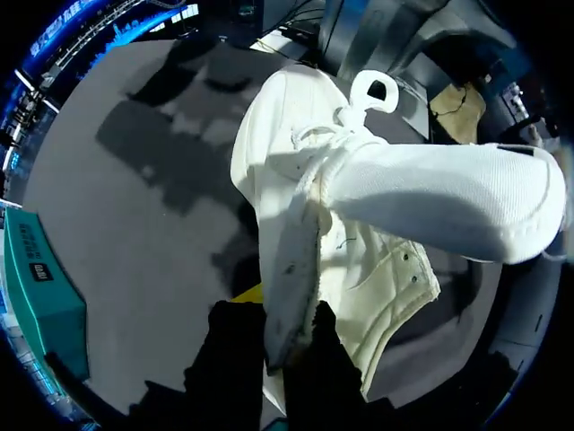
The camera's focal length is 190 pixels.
Measured from the camera, is point x=414, y=92 farther than point x=177, y=211?
a. No
b. Yes
-> b
When you look at this picture and think about how far things are from the camera, which would you say is nearer, point x=217, y=92 or point x=400, y=96?
a. point x=400, y=96
b. point x=217, y=92
-> b
What's the distance to point x=155, y=326 from the camera position?
a. 8 centimetres
b. 30 centimetres
c. 13 centimetres
d. 20 centimetres
-> d
